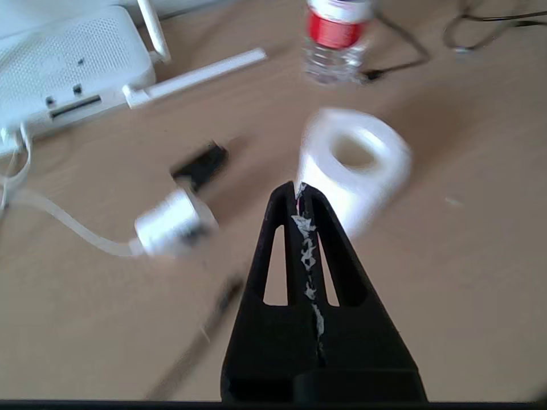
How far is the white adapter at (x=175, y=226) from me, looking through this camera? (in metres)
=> 0.335 meters
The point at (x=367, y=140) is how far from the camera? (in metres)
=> 0.313 meters
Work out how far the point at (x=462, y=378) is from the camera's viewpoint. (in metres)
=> 0.321 meters
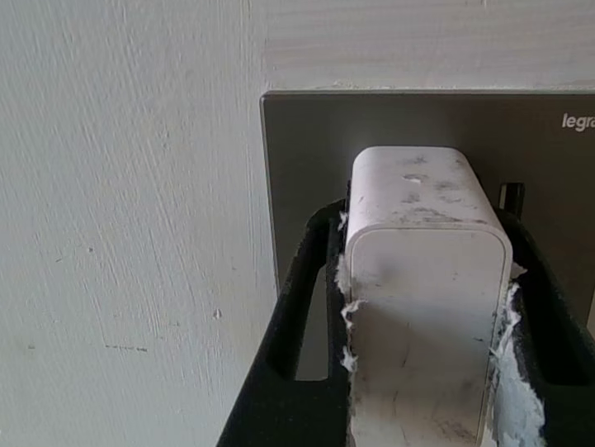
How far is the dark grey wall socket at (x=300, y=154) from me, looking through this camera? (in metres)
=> 0.131 meters
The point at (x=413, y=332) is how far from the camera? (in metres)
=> 0.097 meters
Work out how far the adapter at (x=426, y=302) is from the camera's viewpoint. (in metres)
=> 0.095 meters
